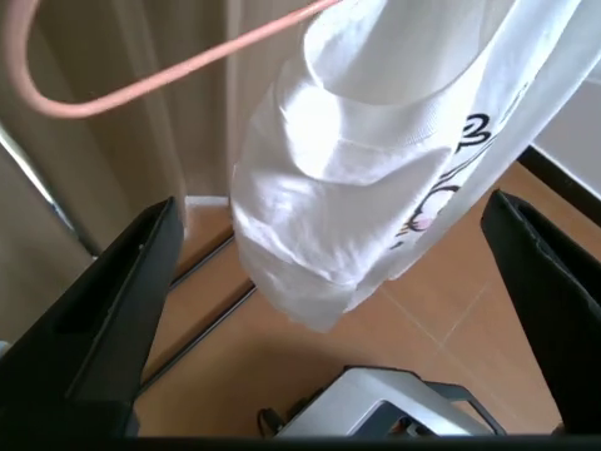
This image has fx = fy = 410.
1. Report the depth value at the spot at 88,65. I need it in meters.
0.589 m
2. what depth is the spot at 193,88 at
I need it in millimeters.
785 mm
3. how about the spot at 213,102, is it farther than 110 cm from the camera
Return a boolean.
false
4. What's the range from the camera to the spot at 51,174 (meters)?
0.675 m
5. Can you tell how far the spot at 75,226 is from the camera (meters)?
0.822 m
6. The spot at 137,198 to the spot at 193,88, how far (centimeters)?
29.6 cm
